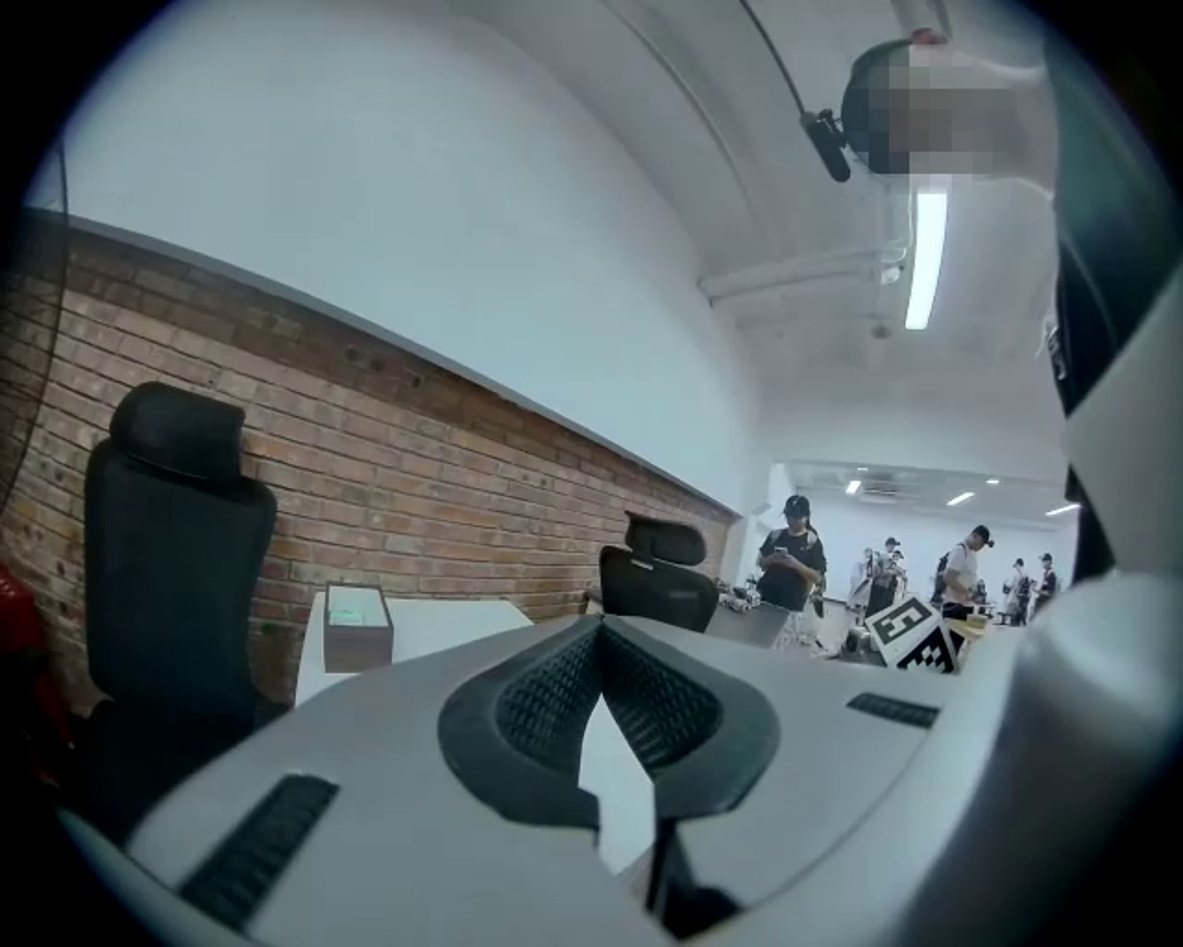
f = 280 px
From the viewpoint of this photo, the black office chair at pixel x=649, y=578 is 94.2 cm away.
